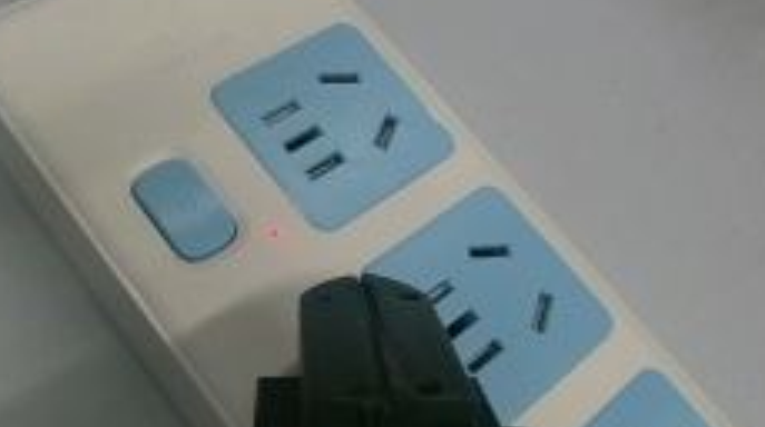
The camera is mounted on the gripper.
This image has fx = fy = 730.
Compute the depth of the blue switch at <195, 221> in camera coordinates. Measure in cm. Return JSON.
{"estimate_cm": 11.9}
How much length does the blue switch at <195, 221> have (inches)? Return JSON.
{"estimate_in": 0.7}
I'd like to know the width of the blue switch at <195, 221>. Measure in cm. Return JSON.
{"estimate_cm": 1.1}
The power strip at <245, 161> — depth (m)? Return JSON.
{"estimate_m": 0.124}
